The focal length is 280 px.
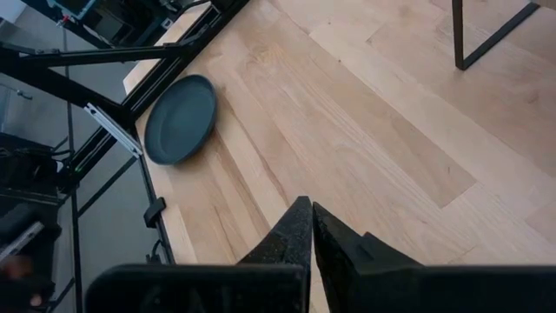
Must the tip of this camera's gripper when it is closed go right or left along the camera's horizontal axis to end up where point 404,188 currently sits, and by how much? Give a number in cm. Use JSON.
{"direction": "right", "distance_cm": 13.6}

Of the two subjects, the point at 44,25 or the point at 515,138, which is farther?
the point at 44,25

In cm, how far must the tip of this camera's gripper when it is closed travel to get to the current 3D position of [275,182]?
31.6

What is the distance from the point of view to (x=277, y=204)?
0.411 metres

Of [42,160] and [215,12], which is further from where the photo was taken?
[42,160]

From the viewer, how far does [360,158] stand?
0.370m

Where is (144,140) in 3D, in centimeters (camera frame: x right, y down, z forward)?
(-28.3, -3.8, 58.8)

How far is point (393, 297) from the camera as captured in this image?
4.3 centimetres

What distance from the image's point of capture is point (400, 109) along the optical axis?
1.190ft

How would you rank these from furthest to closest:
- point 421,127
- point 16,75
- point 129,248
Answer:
point 129,248, point 16,75, point 421,127

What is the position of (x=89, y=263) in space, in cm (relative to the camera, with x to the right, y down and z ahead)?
(-136.6, 75.0, 200.6)

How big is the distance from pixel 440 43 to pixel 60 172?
0.859m

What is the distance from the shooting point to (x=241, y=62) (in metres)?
0.552

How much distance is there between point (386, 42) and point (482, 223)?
268mm

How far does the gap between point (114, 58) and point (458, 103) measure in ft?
1.991

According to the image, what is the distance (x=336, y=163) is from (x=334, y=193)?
4.2 cm

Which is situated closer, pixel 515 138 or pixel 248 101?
pixel 515 138

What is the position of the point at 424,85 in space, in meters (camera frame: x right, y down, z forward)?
(0.185, -0.093, 0.358)

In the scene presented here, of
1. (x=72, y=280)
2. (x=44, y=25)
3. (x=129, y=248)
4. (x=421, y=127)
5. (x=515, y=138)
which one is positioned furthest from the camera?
(x=44, y=25)

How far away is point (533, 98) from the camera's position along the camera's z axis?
0.295 meters

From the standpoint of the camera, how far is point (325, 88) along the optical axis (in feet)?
1.420

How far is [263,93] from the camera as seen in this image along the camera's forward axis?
0.495 meters

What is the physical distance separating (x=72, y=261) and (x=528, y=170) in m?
2.738

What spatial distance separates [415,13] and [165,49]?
48.6 cm

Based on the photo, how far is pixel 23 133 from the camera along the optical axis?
3.349 meters

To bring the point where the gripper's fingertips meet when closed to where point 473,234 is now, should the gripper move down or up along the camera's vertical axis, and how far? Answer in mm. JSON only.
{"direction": "down", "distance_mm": 59}

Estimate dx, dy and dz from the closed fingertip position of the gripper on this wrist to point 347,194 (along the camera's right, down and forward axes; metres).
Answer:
(0.077, 0.027, 0.254)
